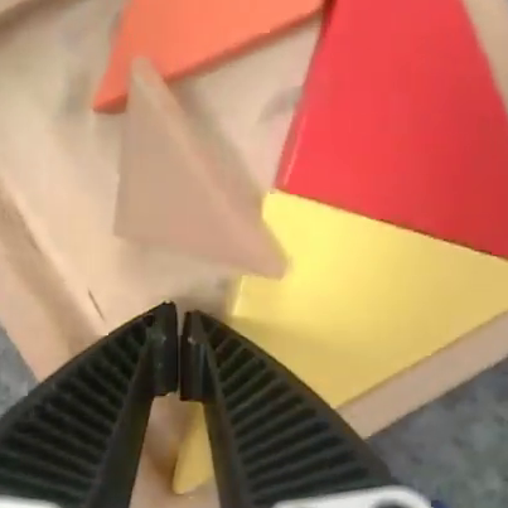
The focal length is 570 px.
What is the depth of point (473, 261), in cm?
12.6
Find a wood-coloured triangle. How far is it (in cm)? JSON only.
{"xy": [170, 179], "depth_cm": 12.1}
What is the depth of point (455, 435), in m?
0.15
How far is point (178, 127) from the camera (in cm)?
11.7
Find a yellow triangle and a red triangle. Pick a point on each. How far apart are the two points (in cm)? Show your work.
Yellow triangle: pixel (386, 296), depth ≈ 12.7 cm
Red triangle: pixel (412, 121), depth ≈ 11.9 cm
Difference in the image plane ≈ 3.7 cm
Depth difference = 12.7 - 11.9 = 0.8 cm
Distance = √(difference in the image plane² + depth difference²) = √(3.7² + 0.8²) = 3.8 cm
